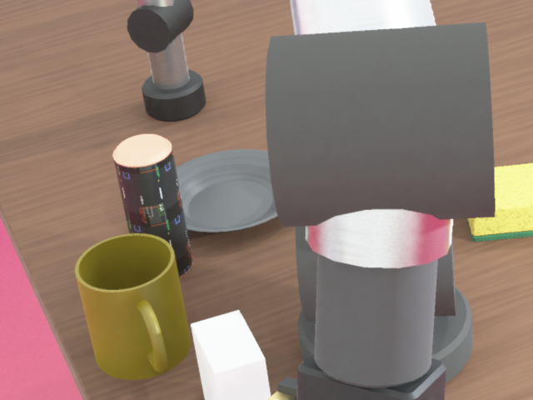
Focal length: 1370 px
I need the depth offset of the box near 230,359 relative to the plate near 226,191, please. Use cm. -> -34.5
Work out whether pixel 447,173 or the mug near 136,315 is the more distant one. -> mug near 136,315
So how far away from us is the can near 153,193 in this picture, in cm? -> 121.3
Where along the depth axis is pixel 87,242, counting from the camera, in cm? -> 134.4
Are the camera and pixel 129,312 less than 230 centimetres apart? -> yes
